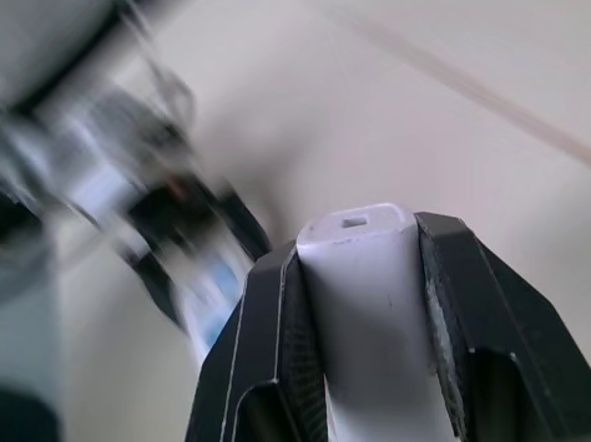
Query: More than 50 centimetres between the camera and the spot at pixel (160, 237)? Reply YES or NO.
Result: NO.
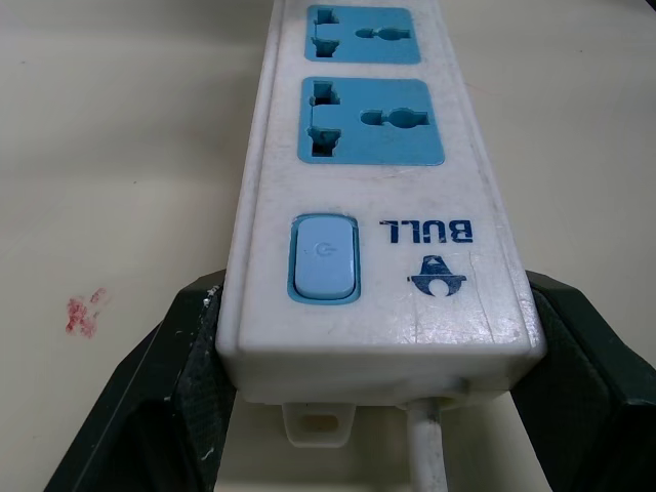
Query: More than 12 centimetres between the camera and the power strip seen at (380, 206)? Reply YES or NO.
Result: NO.
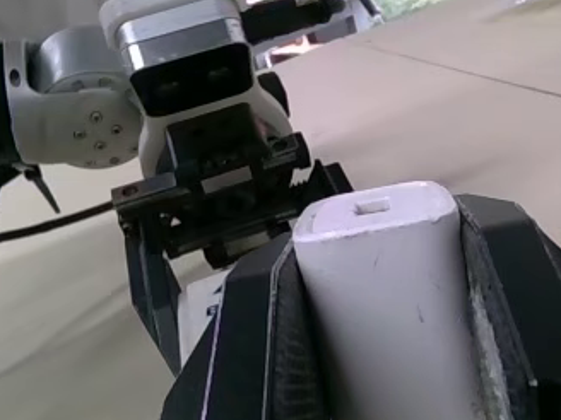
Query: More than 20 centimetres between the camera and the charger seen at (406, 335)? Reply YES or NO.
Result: NO.
